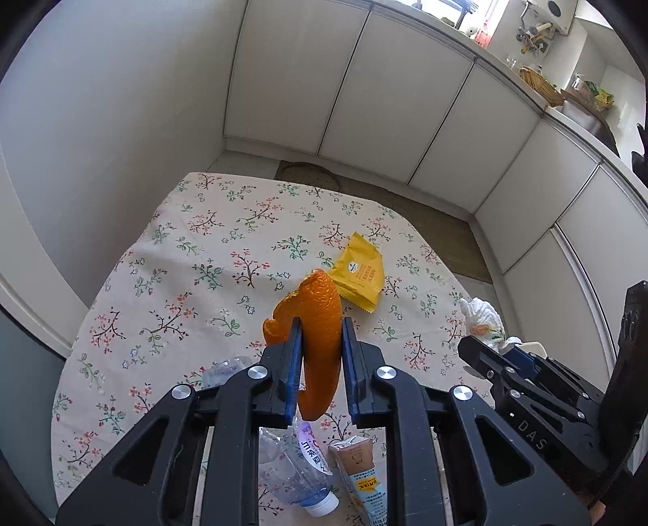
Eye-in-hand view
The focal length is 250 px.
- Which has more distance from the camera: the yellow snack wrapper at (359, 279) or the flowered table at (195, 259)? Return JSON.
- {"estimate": "yellow snack wrapper"}
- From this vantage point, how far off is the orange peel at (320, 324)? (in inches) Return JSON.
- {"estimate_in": 4.1}
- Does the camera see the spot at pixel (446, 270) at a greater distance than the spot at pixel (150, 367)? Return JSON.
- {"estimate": true}
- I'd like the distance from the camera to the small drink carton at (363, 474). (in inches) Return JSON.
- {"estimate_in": 6.2}
